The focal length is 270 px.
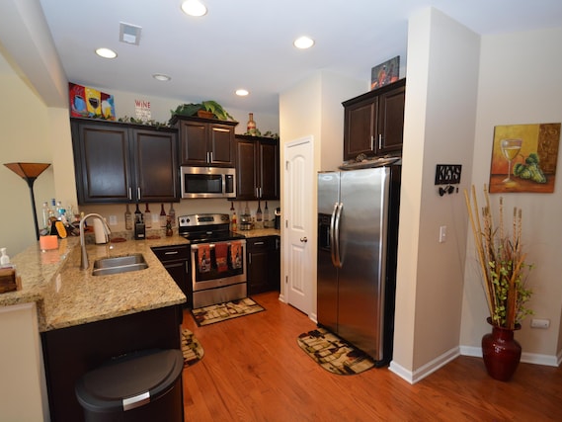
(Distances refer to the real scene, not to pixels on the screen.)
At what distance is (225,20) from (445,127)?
180cm

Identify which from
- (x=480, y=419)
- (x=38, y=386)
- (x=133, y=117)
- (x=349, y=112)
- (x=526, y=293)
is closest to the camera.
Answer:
(x=38, y=386)

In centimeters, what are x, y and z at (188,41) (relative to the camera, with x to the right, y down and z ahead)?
(-76, -139, 218)

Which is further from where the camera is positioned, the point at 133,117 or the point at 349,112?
the point at 133,117

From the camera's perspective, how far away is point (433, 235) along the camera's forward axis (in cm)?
208

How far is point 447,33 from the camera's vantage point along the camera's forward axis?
1.94 meters

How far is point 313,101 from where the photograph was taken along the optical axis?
2874mm

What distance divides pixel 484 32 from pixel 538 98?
0.67 meters

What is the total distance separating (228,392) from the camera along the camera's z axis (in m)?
1.96

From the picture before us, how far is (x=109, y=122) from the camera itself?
9.93ft

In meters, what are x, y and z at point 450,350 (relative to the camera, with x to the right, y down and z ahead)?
(1.47, 1.21, 2.36)

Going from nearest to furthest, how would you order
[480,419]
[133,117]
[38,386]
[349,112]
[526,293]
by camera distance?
[38,386]
[480,419]
[526,293]
[349,112]
[133,117]

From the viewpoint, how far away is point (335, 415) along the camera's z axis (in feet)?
5.79

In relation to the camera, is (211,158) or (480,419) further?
(211,158)

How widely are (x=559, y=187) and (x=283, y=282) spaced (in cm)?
279

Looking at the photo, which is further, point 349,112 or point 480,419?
point 349,112

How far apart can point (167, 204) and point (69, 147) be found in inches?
49.2

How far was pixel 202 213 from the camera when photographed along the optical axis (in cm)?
391

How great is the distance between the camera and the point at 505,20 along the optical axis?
1968mm

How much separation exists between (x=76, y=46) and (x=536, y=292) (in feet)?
14.4

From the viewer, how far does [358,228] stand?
230 centimetres

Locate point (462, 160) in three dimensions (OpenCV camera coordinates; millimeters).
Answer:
(1479, -410, 2209)

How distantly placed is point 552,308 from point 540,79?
184 centimetres
